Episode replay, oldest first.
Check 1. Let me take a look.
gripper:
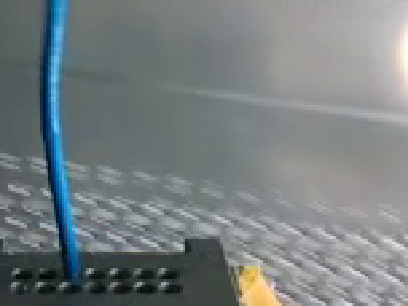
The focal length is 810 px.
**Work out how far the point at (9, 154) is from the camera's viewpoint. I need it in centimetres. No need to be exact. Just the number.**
46

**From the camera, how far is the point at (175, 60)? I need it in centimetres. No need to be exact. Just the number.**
45

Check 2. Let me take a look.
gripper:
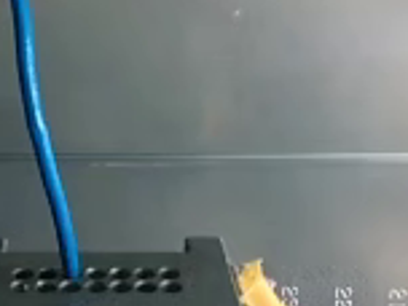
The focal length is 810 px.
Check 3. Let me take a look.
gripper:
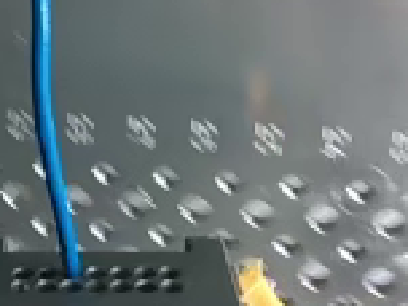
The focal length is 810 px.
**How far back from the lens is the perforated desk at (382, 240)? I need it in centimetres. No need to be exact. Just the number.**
26

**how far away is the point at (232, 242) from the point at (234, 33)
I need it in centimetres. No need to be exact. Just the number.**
7

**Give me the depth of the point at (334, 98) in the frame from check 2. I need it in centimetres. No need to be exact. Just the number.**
31

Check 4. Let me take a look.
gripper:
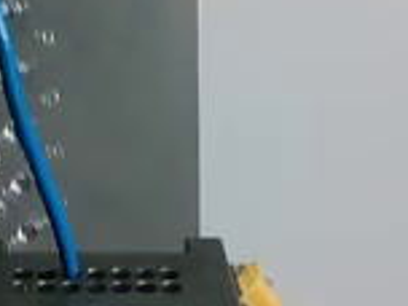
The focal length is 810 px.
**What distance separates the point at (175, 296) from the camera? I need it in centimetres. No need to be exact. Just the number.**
11

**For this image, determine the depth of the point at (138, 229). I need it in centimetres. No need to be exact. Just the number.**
29

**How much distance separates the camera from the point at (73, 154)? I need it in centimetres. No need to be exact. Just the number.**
27

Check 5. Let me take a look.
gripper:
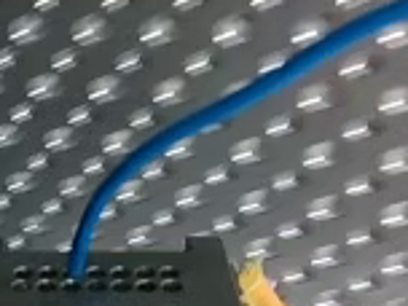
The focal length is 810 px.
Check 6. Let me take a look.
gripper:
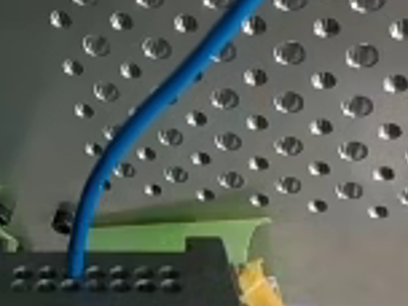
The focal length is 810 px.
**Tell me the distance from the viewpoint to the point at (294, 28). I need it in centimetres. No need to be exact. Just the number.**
24

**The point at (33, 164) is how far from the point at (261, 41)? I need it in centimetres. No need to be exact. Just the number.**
11

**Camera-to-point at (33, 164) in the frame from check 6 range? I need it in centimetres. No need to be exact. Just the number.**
32

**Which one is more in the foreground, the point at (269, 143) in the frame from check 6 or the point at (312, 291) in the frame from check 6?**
point at (269, 143) in the frame from check 6

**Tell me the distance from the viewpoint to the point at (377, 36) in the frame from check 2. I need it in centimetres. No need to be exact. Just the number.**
31

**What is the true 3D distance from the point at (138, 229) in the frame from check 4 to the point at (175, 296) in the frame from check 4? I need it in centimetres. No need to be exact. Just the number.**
17

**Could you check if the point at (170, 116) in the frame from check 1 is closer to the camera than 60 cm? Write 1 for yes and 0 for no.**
1

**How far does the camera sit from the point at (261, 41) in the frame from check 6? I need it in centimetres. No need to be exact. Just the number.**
25

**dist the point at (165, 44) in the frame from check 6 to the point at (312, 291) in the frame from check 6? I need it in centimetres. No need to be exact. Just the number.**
14

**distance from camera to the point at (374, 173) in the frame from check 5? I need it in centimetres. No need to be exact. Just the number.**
24

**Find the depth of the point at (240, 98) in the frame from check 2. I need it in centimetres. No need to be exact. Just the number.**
31

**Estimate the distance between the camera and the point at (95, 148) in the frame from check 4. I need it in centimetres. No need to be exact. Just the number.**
27

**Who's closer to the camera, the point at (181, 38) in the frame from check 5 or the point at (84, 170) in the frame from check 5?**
point at (181, 38) in the frame from check 5

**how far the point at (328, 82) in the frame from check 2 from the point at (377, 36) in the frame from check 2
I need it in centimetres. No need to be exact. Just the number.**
2

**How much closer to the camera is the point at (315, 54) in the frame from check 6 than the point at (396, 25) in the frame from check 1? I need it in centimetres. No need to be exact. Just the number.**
21

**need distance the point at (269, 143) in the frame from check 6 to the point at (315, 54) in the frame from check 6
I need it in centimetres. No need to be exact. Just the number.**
4

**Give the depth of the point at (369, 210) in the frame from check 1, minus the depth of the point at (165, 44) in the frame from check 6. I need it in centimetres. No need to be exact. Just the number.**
22

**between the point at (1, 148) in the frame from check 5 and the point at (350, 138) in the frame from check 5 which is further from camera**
point at (1, 148) in the frame from check 5

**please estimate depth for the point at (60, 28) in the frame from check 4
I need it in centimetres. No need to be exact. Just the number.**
25

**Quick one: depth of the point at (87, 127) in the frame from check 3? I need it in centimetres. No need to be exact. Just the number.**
26

